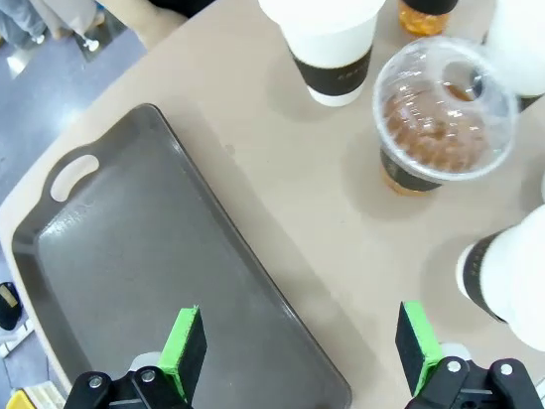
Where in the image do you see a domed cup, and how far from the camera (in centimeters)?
[444,118], 17.3 centimeters

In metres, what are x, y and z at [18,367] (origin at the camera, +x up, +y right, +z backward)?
(-0.890, -1.395, -1.469)

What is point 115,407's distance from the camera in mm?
86

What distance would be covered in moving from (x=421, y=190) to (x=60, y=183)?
0.43m

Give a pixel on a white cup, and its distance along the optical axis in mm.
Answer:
(328, 13), 201 mm

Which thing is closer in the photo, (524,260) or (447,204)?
(524,260)

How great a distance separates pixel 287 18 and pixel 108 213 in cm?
30.8

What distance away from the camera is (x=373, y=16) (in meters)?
0.22

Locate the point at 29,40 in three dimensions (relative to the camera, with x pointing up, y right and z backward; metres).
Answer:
(1.045, -1.568, -1.760)

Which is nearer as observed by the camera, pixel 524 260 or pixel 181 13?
pixel 524 260

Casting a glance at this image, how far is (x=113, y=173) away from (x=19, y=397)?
1.61m

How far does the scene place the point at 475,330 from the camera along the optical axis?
0.30m

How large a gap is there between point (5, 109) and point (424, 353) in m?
2.45

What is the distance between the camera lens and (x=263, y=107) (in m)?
0.38

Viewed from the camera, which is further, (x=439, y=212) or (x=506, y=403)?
(x=439, y=212)

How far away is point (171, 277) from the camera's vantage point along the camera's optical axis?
0.37 metres

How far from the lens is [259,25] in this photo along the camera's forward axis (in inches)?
15.53

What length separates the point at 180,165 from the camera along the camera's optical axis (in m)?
0.39

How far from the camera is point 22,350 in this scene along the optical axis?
1.47 m
